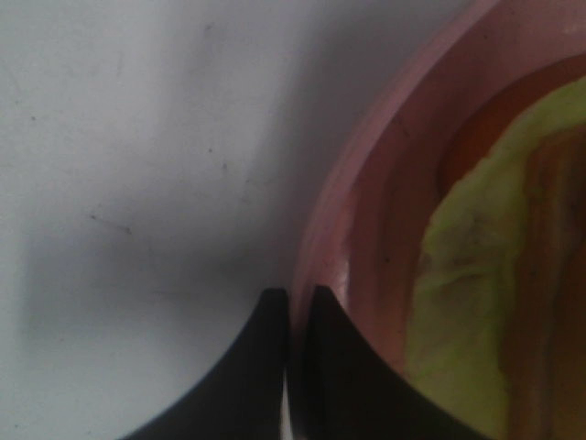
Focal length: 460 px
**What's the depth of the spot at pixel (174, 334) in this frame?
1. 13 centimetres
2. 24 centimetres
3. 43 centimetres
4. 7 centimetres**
1. 13 centimetres

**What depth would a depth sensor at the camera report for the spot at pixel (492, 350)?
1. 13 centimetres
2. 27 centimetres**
1. 13 centimetres

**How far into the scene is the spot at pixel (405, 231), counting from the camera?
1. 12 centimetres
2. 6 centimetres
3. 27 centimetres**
1. 12 centimetres

